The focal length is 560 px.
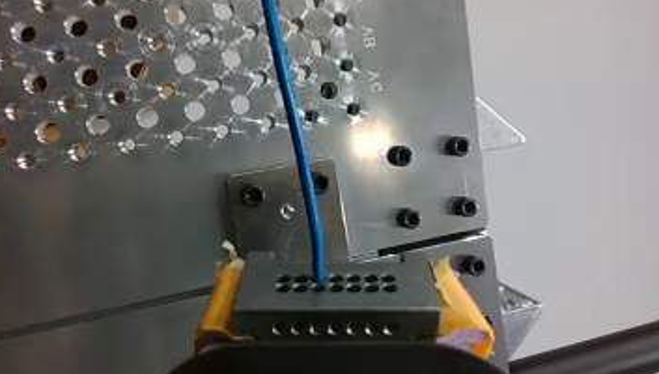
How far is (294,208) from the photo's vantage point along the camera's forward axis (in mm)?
254

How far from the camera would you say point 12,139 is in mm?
229

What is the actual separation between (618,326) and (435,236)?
16.5 cm

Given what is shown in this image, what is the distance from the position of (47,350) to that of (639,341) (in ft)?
1.097

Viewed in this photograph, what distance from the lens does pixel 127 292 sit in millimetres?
245

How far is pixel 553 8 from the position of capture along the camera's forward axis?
30.8cm

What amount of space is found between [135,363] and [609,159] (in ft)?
0.911

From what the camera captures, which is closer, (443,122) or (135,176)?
(135,176)

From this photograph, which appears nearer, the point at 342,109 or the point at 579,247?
the point at 342,109

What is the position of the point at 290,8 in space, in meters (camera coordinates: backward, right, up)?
(-0.248, -0.017, 0.078)

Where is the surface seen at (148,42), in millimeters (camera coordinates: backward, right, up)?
(-237, -76, 60)

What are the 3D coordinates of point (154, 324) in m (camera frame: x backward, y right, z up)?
(-0.248, -0.078, -0.061)

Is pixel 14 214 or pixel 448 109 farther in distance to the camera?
pixel 448 109

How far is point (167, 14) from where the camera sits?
0.237m

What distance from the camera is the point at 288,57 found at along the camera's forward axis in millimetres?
250

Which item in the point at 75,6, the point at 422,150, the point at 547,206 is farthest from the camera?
the point at 547,206

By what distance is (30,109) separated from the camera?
22.9cm

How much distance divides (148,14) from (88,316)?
0.131 metres

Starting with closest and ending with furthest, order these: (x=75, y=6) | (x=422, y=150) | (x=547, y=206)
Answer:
1. (x=75, y=6)
2. (x=422, y=150)
3. (x=547, y=206)

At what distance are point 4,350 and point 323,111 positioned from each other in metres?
0.171

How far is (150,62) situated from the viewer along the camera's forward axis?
238 millimetres

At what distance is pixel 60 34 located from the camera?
22.9cm
